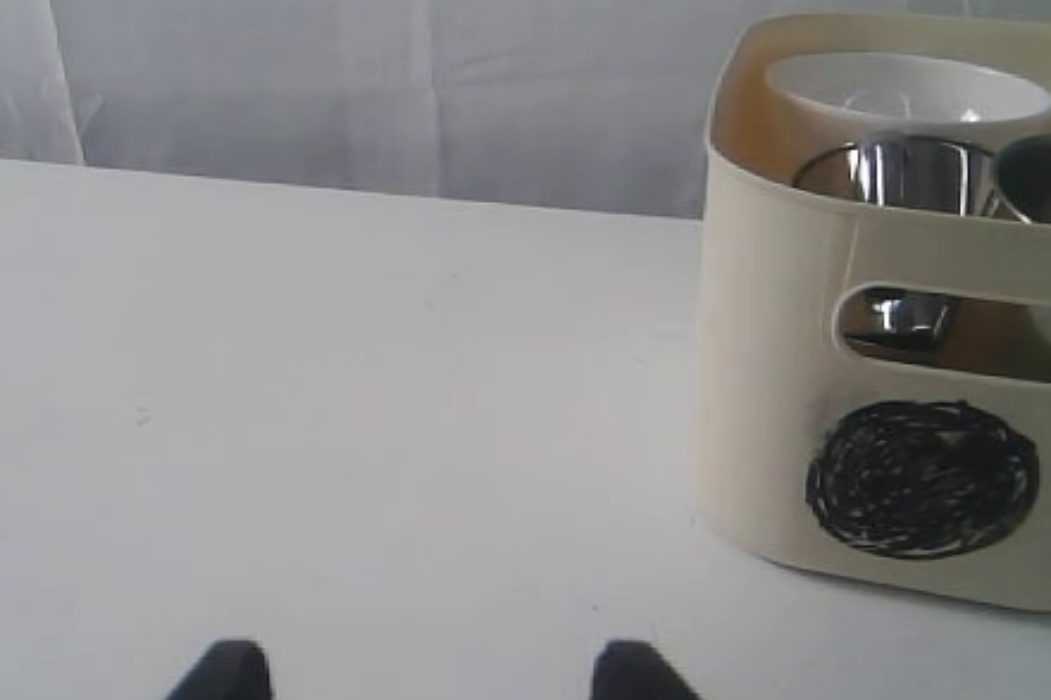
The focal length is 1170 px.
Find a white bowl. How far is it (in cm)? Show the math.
Pixel: (840, 96)
Opposite edges: (781, 113), (1042, 88)
Size in pixels = √((1042 - 781)² + (113 - 88)²) = 262 px
Actual size ≈ 12.8 cm
Distance from the camera = focal length × actual size / size in pixels = 1170 × 12.8 / 262 = 57.2 cm
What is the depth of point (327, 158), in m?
0.855
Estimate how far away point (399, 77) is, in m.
0.816
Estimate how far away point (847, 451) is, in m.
0.417
